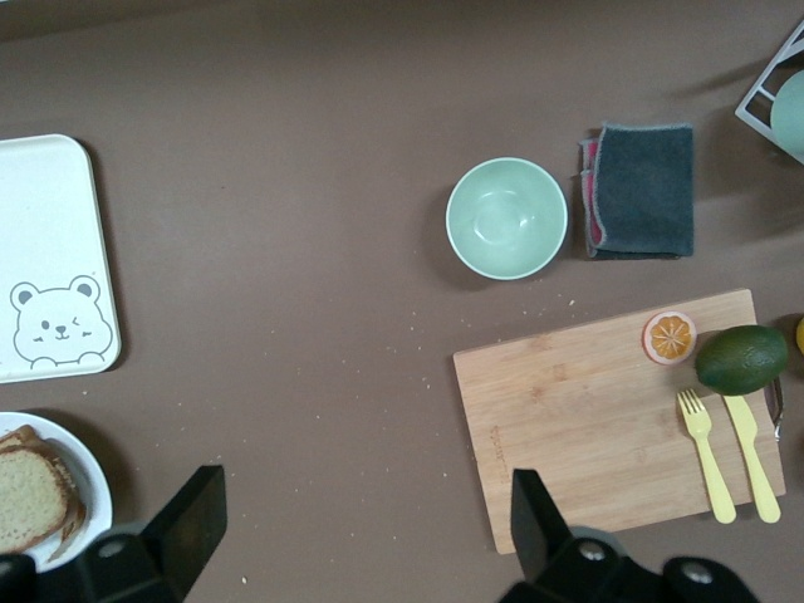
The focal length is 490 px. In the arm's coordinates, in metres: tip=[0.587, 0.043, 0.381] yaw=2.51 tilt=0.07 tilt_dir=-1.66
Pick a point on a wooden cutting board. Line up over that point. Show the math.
Wooden cutting board: pixel (570, 405)
Going straight down, the gripper lands at: (405, 338)
Error right in the image ≈ 0.181 m
Error up in the image ≈ -0.075 m
Image right, in the arm's axes = (cos(yaw), sin(yaw)) = (cos(2.51), sin(2.51)) = (-0.807, 0.590)
Image up, in the arm's axes = (-sin(yaw), cos(yaw)) = (-0.590, -0.807)
Move = error right * image right + error up * image up = 0.181 * (-0.807, 0.590) + (-0.075) * (-0.590, -0.807) = (-0.102, 0.167) m
Target = tip + move = (0.587, 0.043) + (-0.102, 0.167) = (0.485, 0.210) m
Distance to move = sqrt((-0.102)^2 + 0.167^2) = 0.196 m
Lined up before the move (within 0.02 m)? 0.196 >= 0.02, so no
